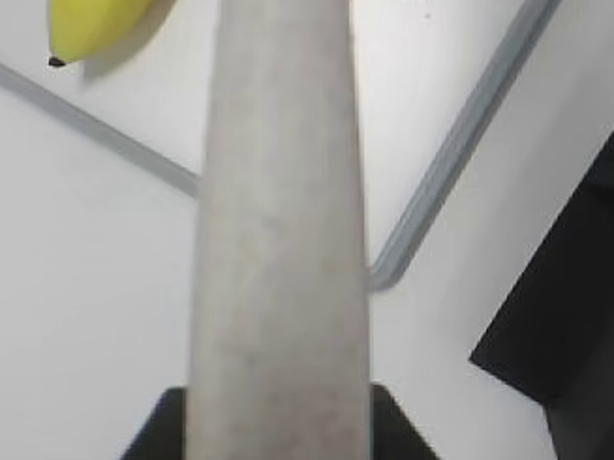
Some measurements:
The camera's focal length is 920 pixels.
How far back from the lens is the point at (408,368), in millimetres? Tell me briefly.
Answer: Maybe 337 millimetres.
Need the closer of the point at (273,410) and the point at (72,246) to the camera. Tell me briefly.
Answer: the point at (273,410)
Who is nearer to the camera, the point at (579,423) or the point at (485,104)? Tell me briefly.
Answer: Looks like the point at (579,423).
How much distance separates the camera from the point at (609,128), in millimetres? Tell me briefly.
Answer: It's about 323 millimetres away.
